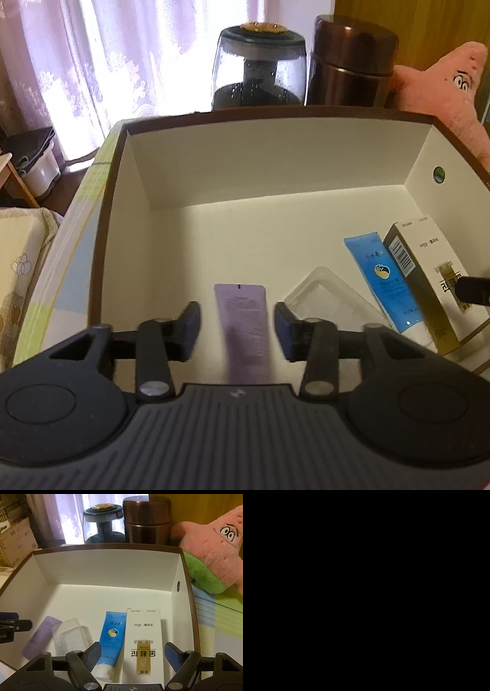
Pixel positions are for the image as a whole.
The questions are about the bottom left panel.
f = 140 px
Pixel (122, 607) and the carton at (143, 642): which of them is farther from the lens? pixel (122, 607)
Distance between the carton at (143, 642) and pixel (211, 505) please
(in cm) 36.1
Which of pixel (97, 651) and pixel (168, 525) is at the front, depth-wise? pixel (97, 651)
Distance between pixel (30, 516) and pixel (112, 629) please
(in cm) 215.0
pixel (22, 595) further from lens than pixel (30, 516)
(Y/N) N
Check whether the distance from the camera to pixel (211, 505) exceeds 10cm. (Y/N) Y
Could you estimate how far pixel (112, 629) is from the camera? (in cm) 26.2
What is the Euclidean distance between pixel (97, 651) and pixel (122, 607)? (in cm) 19.1
